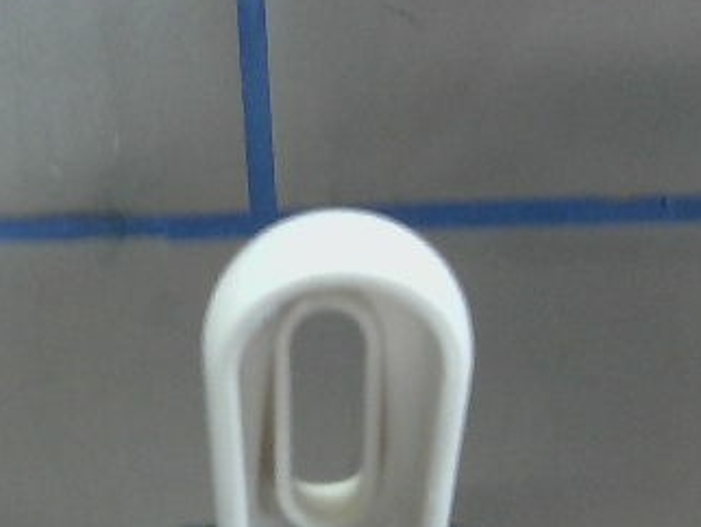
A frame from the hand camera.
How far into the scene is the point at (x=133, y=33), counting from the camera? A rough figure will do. Roughly 36 centimeters.
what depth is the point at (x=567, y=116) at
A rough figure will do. Somewhere near 37 centimeters.
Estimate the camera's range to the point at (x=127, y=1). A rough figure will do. I'd estimate 35 centimeters.
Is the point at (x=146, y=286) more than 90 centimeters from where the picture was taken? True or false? false
